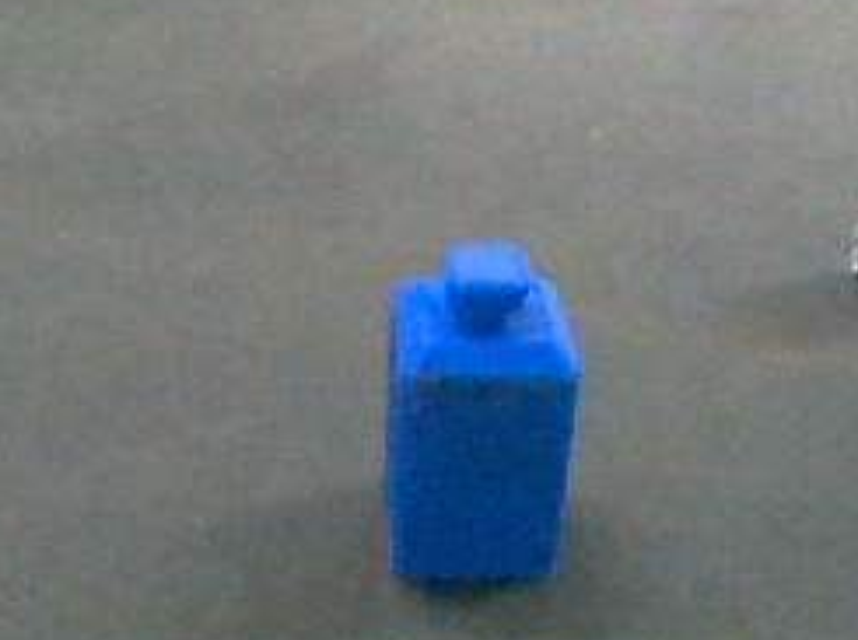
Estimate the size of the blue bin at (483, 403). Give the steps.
Actual size: about 9.5 cm
Edge pixels: (483, 243), (483, 578)
Size in pixels = 578 - 243 = 335 px
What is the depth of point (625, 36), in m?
0.786
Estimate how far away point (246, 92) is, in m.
0.717
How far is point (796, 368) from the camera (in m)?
0.485
